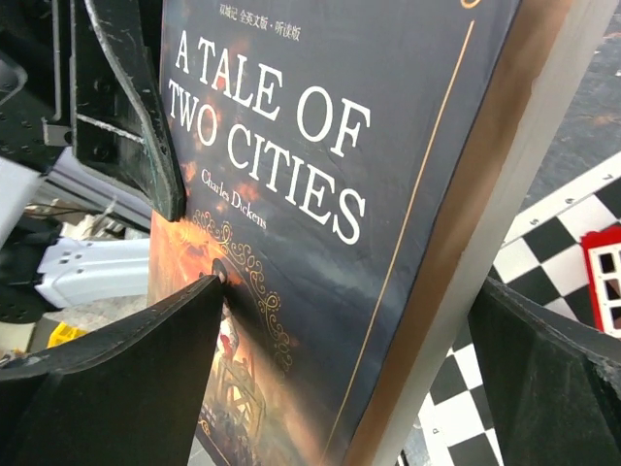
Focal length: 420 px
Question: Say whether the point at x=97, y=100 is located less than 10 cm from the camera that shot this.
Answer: No.

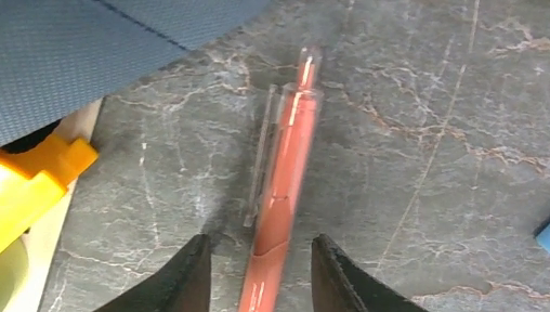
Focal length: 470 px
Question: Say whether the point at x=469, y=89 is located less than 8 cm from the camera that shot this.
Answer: No.

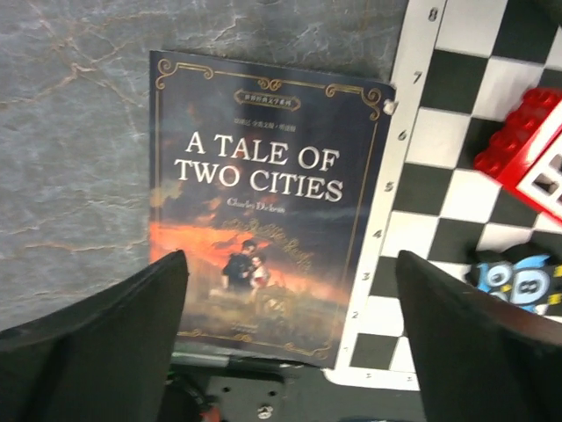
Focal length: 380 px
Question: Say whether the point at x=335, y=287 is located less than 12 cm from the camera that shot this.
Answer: No.

